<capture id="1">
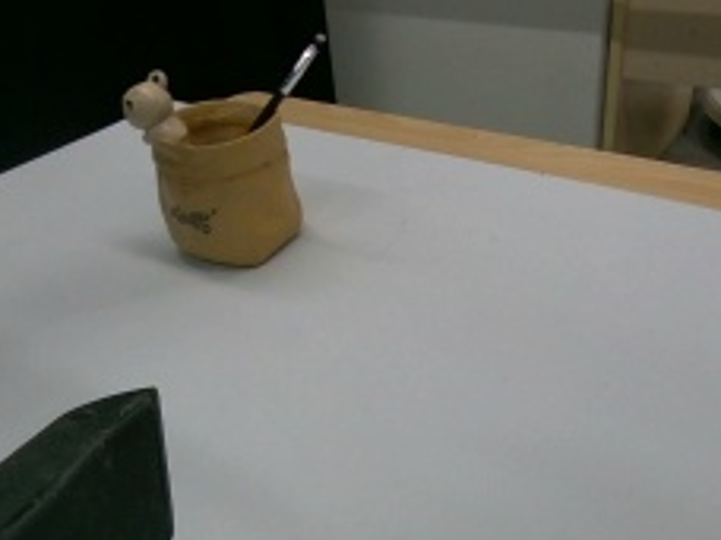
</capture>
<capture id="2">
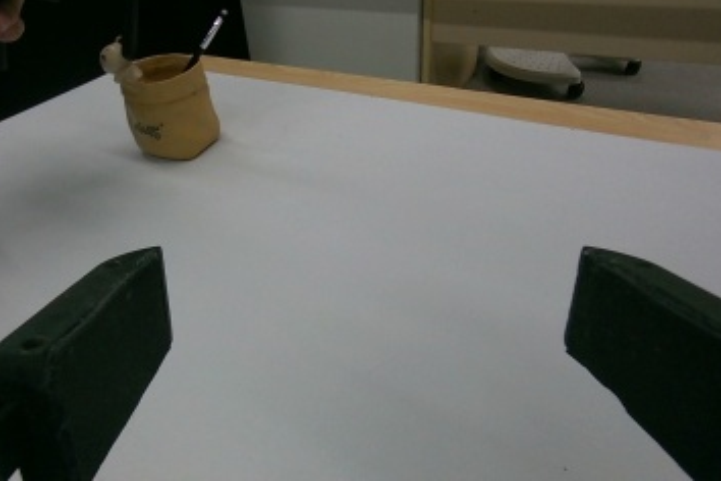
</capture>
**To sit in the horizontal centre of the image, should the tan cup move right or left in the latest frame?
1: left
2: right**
2

